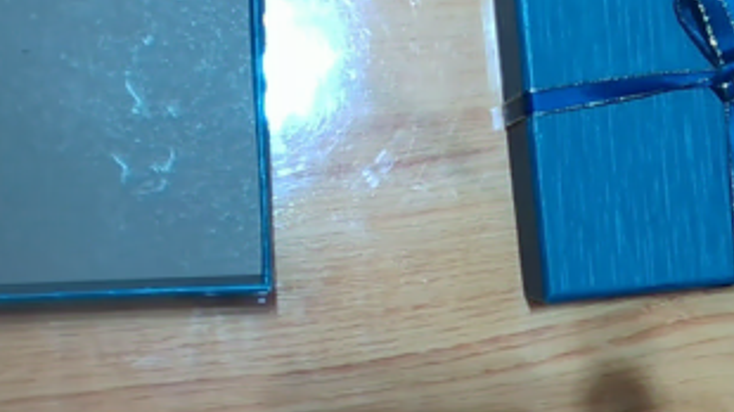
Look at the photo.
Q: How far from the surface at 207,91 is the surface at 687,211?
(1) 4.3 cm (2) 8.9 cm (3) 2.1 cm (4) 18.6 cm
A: (4) 18.6 cm
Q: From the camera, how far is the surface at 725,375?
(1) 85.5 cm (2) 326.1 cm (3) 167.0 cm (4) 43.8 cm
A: (4) 43.8 cm
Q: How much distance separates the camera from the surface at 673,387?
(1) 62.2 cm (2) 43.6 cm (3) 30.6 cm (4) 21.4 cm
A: (2) 43.6 cm
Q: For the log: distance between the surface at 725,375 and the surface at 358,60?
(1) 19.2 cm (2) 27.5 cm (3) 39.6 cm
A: (1) 19.2 cm
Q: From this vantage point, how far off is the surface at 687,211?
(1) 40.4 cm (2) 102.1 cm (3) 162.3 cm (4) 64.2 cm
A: (1) 40.4 cm
